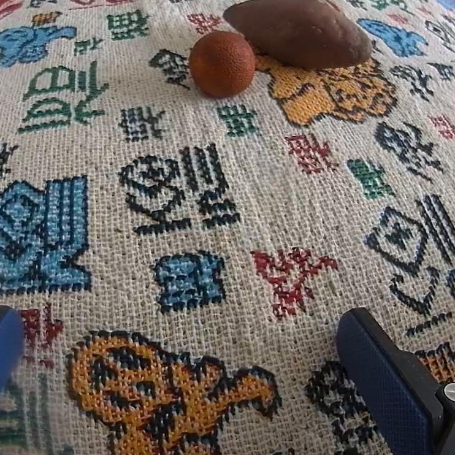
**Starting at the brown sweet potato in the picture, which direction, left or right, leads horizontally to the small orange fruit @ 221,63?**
left

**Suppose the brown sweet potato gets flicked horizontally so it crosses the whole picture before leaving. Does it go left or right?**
left

